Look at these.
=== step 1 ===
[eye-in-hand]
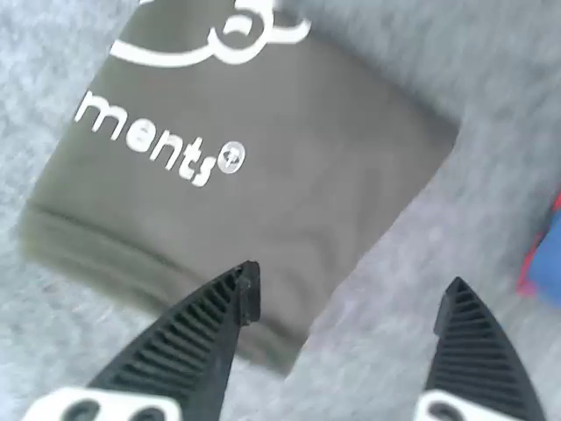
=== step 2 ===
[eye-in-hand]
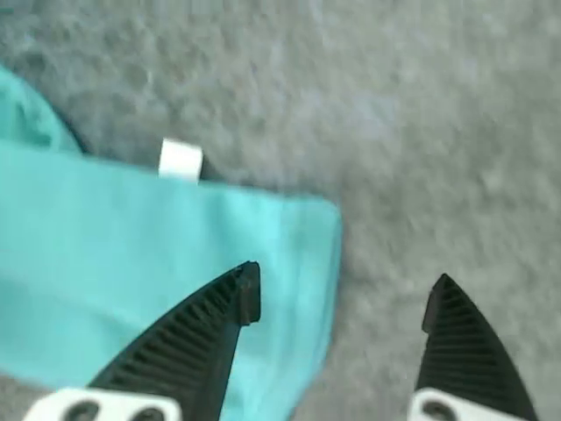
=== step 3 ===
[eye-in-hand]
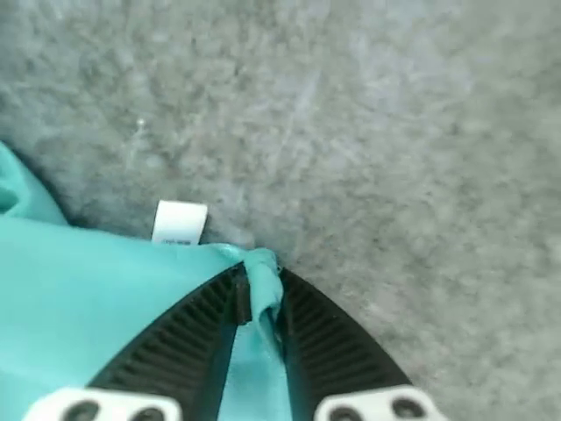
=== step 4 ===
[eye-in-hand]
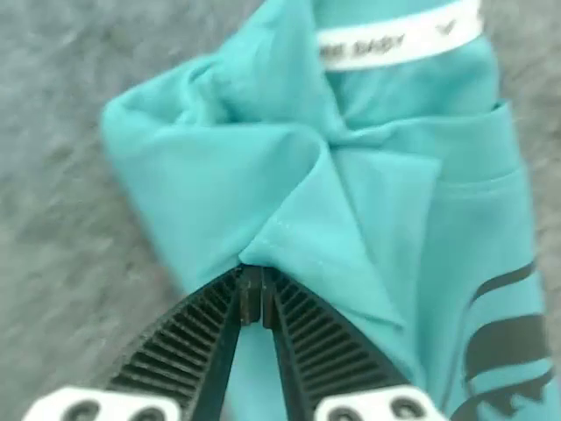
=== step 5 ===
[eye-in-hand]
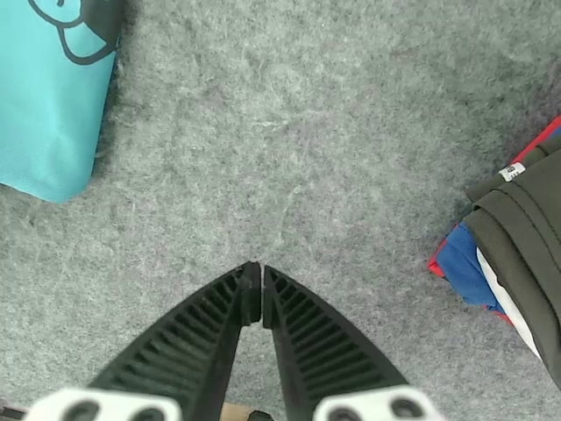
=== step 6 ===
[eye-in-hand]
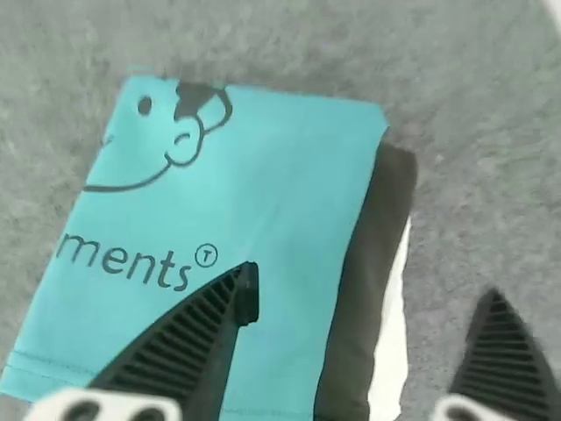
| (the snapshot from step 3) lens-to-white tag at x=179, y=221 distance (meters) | 0.12 |
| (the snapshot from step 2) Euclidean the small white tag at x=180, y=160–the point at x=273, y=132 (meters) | 0.03 |
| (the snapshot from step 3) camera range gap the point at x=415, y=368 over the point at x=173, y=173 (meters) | 0.04 |
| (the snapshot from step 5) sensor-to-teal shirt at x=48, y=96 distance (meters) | 0.19 |
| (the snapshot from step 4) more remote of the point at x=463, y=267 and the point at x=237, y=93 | point at x=463, y=267 |
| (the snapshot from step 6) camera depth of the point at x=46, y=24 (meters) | 0.28 |
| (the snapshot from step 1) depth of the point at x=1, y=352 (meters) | 0.26 |
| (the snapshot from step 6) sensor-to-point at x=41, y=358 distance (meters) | 0.18 |
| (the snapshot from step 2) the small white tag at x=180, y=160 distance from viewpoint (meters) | 0.14 |
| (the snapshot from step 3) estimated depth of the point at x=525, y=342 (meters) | 0.14 |
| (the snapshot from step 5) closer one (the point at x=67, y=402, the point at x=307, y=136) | point at x=67, y=402 |
